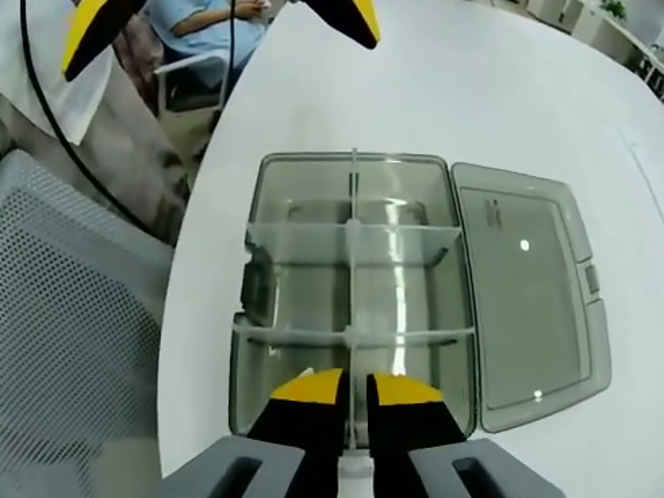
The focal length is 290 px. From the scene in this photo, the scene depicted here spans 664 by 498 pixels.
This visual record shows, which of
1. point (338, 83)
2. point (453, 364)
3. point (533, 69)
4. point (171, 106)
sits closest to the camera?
point (453, 364)

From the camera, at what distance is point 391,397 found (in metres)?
0.086

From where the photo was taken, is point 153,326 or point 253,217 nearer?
point 253,217

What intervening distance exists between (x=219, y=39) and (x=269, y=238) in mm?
901

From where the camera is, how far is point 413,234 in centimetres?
15.1

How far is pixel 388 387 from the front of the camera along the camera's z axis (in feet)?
0.302

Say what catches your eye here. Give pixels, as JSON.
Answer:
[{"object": "lengthwise divider", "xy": [352, 280]}]

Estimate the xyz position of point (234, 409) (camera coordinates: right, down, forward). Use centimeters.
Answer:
(-4.7, 7.5, 11.4)

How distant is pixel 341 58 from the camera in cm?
29.7

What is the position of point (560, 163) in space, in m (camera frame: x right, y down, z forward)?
(0.237, -0.090, 0.219)

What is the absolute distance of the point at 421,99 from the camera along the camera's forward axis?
10.12 inches

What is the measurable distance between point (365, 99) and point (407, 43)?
16.1 cm

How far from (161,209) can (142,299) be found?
12.5cm

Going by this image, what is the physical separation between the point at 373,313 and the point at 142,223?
22.1 centimetres

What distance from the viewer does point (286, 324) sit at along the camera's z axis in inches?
6.89

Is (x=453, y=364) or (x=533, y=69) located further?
(x=533, y=69)

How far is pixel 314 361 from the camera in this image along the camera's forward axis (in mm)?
164

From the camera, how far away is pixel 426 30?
339 mm
